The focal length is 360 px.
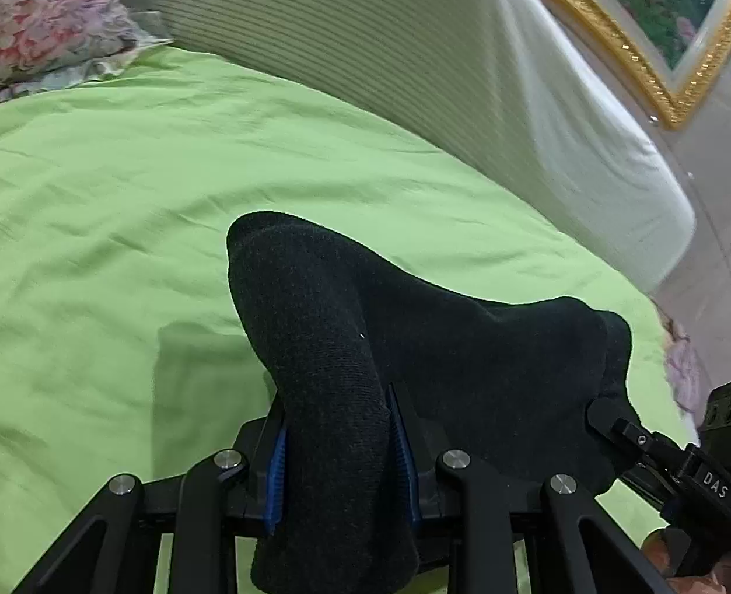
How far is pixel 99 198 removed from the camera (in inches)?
8.25

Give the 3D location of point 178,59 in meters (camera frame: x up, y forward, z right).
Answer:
(0.314, 0.348, -0.240)

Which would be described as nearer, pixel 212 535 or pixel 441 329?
pixel 212 535

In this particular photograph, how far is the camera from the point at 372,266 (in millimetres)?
146

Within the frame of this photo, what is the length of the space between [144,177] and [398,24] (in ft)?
1.137

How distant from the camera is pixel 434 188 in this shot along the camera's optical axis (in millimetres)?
443

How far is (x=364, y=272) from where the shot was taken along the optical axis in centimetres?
14.3

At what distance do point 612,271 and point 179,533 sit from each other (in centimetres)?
85.8

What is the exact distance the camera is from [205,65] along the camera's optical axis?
1.188ft

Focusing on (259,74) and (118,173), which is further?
(259,74)

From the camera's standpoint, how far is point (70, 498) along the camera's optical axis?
0.107 m

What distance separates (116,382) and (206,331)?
2.56 inches

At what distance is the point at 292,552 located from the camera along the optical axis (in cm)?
8.1

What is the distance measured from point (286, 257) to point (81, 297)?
15.3cm

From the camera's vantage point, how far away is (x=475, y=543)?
5.2 cm

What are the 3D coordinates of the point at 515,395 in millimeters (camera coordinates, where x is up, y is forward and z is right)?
(-44, 149, 68)

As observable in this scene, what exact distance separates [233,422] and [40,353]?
12.0 centimetres

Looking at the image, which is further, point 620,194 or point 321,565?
point 620,194

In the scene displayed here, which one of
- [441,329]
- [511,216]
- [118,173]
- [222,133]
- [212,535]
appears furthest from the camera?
[511,216]

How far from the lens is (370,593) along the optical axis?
80mm

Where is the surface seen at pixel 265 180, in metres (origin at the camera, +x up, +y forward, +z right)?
(0.105, 0.301, -0.089)

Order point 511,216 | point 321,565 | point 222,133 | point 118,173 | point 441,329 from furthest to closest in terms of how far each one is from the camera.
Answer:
point 511,216 > point 222,133 > point 118,173 > point 441,329 > point 321,565

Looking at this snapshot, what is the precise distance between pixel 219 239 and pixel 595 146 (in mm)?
623
